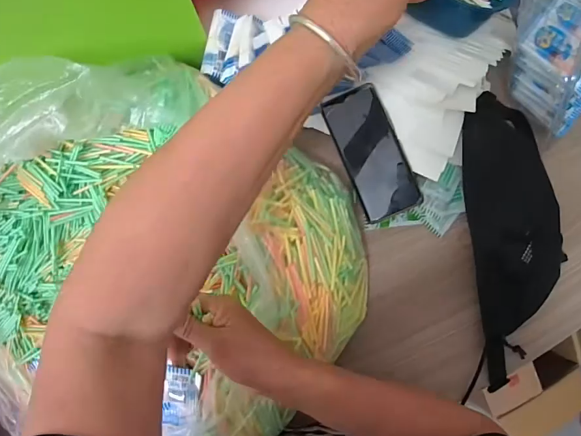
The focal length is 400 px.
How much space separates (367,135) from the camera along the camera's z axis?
717 millimetres

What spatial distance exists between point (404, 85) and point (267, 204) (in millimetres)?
222

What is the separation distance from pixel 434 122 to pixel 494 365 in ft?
1.03

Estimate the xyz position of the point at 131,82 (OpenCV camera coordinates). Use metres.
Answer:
(-0.195, -0.162, 0.441)

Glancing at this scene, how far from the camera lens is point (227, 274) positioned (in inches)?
17.30

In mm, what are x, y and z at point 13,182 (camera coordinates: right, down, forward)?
(-357, -40, 425)

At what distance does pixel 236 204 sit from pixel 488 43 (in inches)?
17.56

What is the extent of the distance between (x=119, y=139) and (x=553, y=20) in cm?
57.7

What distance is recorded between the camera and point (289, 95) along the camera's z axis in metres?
0.23

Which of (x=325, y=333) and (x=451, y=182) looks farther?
(x=451, y=182)

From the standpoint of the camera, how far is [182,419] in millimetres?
394

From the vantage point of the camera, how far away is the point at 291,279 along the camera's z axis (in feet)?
1.36

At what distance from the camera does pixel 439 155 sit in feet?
1.54

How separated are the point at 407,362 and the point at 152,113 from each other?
41.5 centimetres

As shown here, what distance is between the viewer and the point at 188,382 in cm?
39.9

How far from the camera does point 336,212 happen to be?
459 millimetres

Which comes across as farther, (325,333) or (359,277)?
(359,277)

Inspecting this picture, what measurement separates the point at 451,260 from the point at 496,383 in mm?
177

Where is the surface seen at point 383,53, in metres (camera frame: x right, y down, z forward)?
(0.110, -0.196, 0.444)

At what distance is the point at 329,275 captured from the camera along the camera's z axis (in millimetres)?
425
